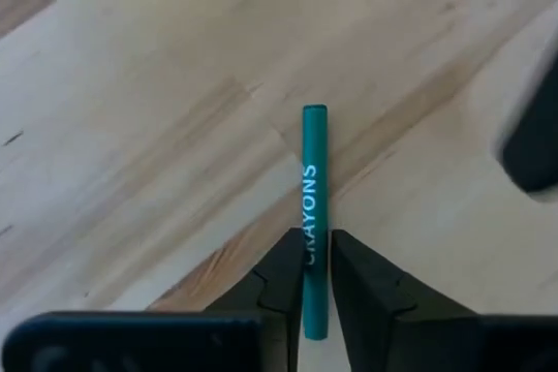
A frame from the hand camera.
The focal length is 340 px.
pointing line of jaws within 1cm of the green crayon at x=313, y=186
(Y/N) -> N
